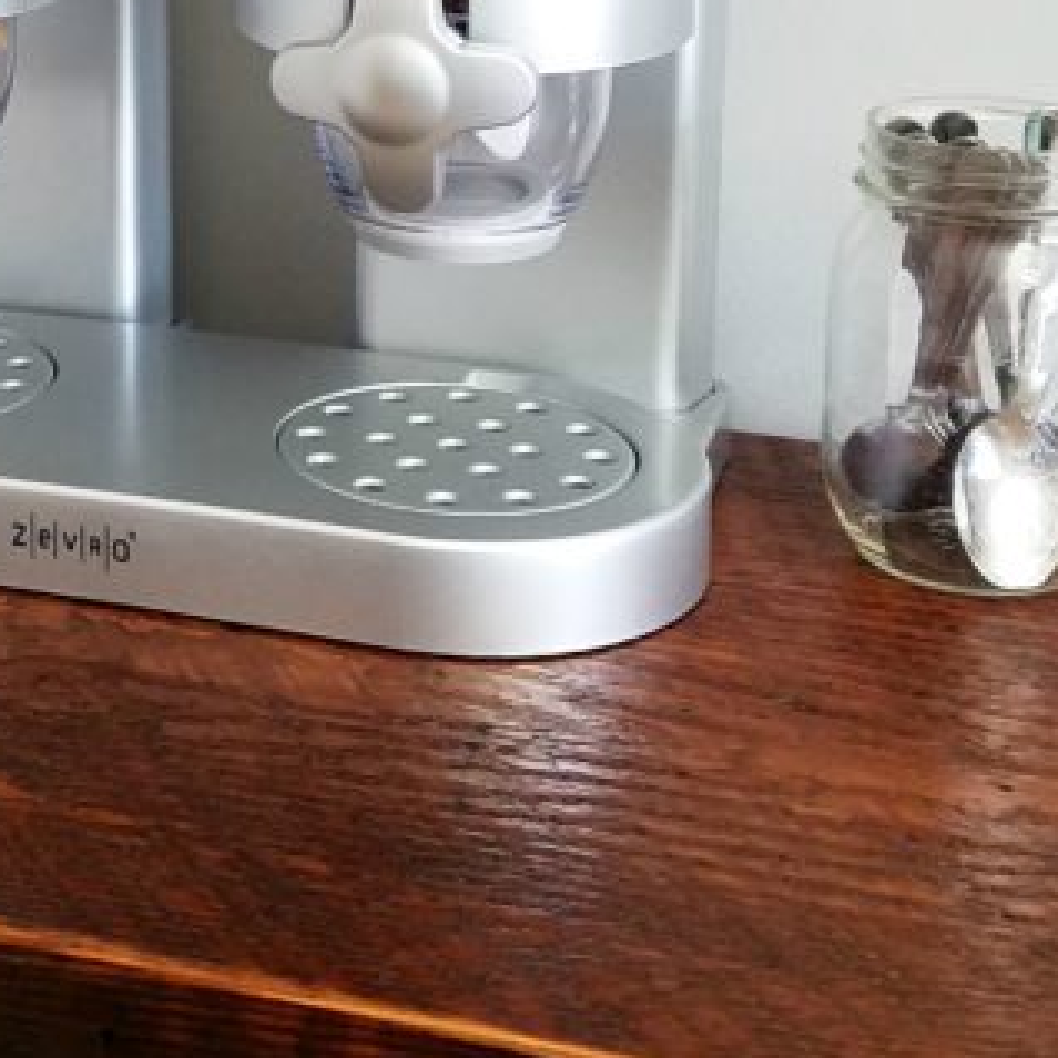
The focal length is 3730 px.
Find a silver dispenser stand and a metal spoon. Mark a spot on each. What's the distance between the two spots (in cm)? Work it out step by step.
Silver dispenser stand: at (184, 424), depth ≈ 101.6 cm
Metal spoon: at (1023, 454), depth ≈ 98.1 cm
Gap across the image ≈ 22.1 cm
Depth gap = 101.6 − 98.1 = 3.5 cm
Straight-line distance = √(gap across the image² + depth gap²) = √(22.1² + 3.5²) = 22.4 cm
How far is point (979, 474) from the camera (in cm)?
97.9
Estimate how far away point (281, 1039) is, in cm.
79.9
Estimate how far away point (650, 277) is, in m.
1.027
